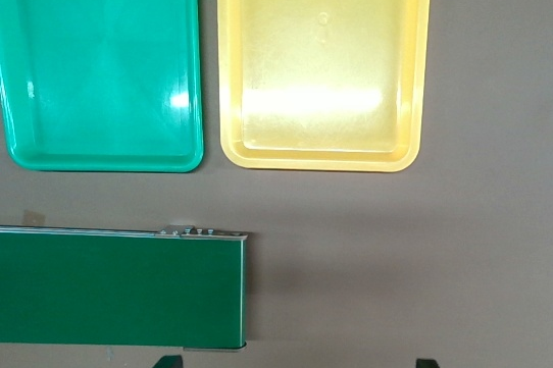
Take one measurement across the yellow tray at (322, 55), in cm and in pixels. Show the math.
True span ≈ 26.4 cm
Edges: (219, 75), (423, 75)
Span in pixels = 423 − 219 = 204 px
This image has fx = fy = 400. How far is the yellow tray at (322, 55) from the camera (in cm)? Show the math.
Distance = focal length × true span ÷ span in pixels = 400 × 26.4 ÷ 204 = 51.8 cm
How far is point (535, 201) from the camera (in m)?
0.572
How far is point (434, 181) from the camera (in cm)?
56.2
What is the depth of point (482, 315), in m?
0.602
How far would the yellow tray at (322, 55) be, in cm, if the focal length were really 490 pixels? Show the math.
Distance = focal length × true span ÷ span in pixels = 490 × 26.4 ÷ 204 = 63.4 cm
